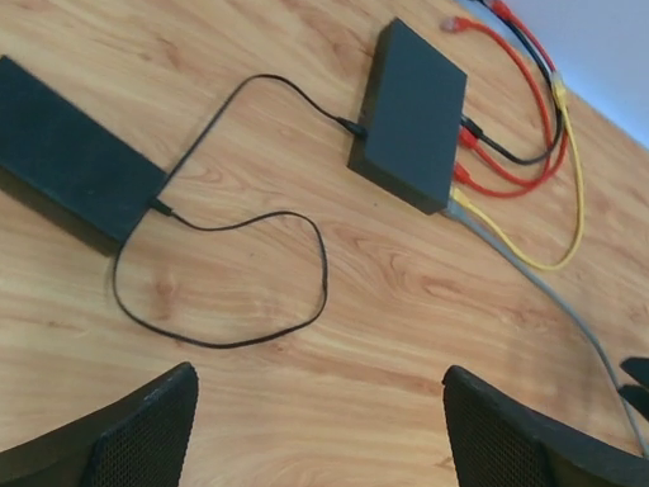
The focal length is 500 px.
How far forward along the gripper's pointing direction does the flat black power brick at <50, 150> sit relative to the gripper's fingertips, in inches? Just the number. 6.7
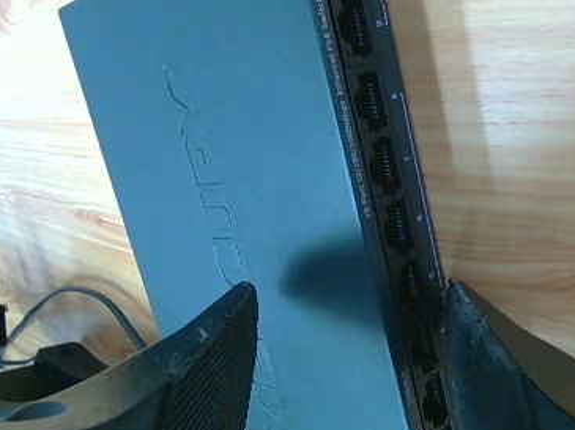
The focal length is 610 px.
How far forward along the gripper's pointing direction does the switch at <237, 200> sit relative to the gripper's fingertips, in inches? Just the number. 0.7
